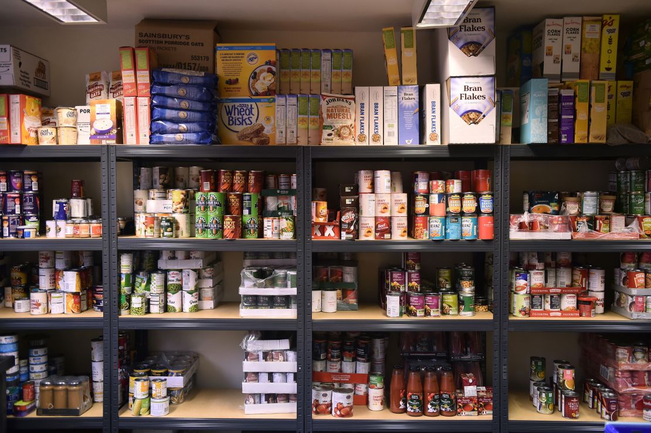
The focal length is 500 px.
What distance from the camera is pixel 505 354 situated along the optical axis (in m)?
2.90

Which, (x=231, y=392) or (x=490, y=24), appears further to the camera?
(x=231, y=392)

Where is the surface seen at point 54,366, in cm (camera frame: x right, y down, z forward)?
(-179, 99, 327)

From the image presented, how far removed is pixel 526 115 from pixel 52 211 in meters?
3.17

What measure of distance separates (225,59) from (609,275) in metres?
2.89

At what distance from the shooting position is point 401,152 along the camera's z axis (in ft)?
9.34

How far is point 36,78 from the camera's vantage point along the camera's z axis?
10.6 ft

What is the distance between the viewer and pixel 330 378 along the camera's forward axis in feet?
10.00

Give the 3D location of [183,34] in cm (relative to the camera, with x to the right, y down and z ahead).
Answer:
(-87, -112, 306)

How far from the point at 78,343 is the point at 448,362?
8.36 feet

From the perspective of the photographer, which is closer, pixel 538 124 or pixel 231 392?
pixel 538 124

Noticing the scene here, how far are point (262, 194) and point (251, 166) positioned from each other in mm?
523

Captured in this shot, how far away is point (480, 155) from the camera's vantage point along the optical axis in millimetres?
2846

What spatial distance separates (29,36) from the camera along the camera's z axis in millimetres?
3395

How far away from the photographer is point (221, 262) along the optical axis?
3375mm

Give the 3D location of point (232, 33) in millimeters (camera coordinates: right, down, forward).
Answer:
(-629, -1243, 3357)

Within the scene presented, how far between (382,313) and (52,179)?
2.45m

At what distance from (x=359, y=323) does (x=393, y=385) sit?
0.44 meters

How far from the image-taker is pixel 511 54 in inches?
129

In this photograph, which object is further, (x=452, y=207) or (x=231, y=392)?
(x=231, y=392)

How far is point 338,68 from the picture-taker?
3049mm
